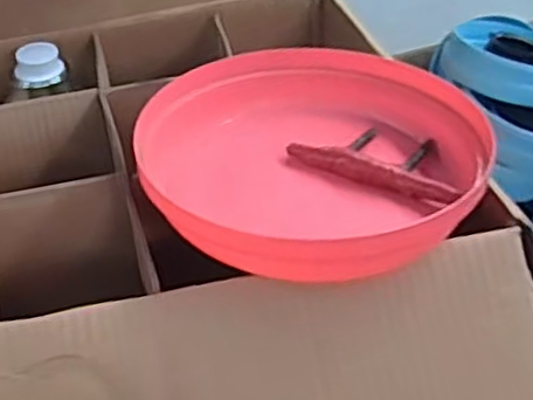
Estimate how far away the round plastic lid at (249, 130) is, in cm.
56.5
